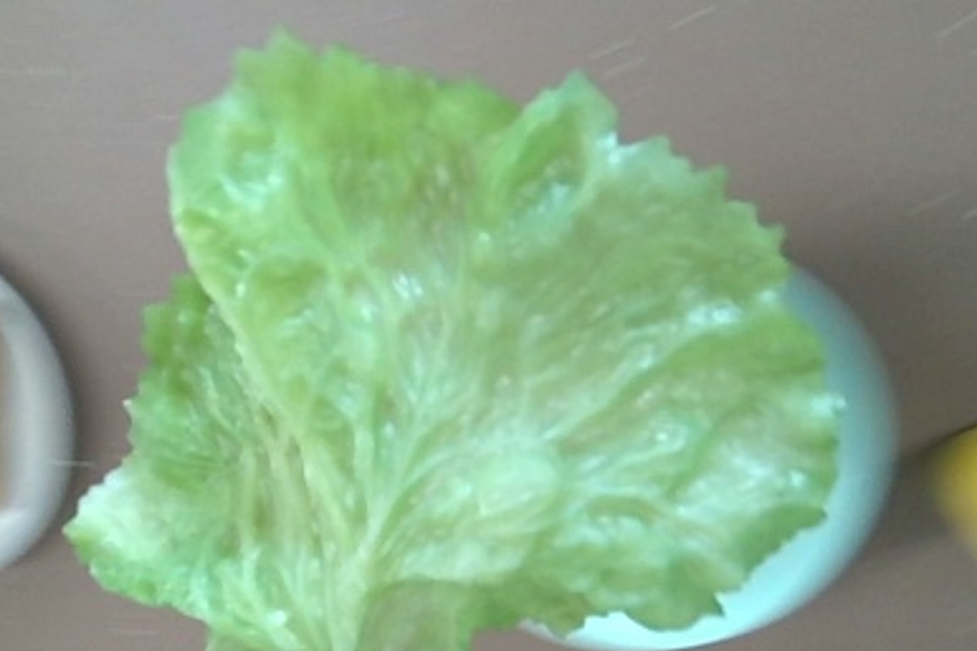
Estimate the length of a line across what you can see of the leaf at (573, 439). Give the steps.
Physical size ≈ 12.4 cm
Edge pixels: (139, 376), (833, 477)
Apparent size = sqrt((833 - 139)^2 + (477 - 376)^2) = 701 px
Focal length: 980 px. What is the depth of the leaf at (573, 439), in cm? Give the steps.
Depth = focal length * physical size / apparent size = 980 * 12.4 / 701 = 17.3 cm
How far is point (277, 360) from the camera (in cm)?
16.7
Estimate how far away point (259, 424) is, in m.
0.173
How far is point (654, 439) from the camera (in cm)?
16.5
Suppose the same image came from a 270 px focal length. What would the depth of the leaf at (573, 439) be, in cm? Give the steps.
Depth = focal length * physical size / apparent size = 270 * 12.4 / 701 = 4.8 cm
